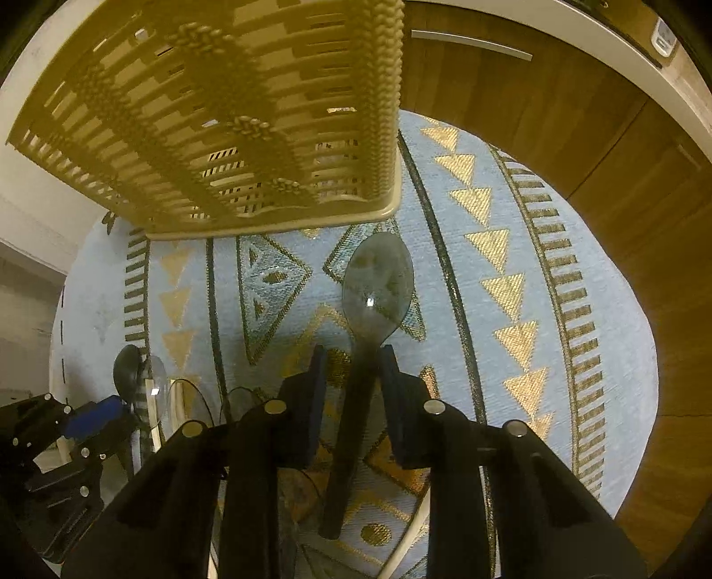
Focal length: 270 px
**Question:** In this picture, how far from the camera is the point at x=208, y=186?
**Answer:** Roughly 102 millimetres

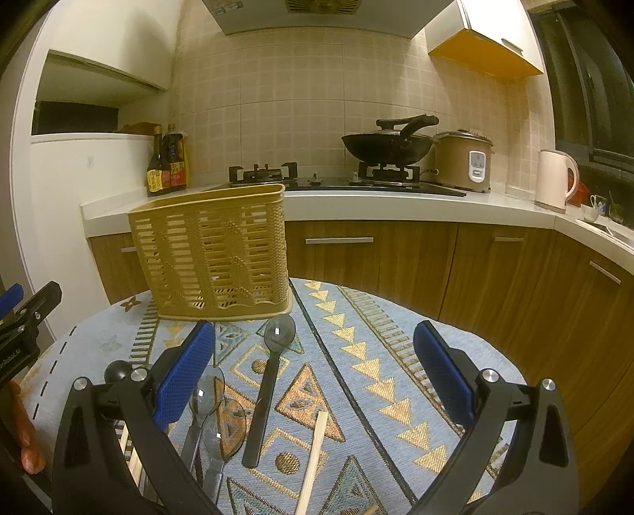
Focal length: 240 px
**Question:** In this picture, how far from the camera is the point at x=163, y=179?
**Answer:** Roughly 753 millimetres

